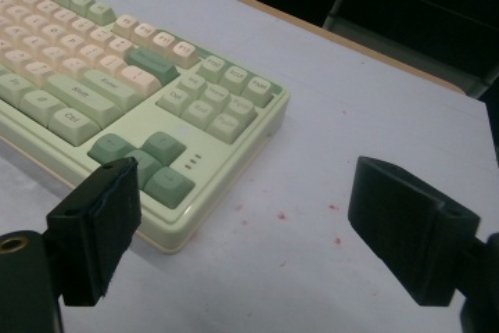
If the camera wanted to lean toward the keyboard at [93, 88], which way would it lean, right or left?
left
Moving sideways, through which edge could the Ctrl key at [71, 125] leave the frame only after the longer trip: right or left?
right
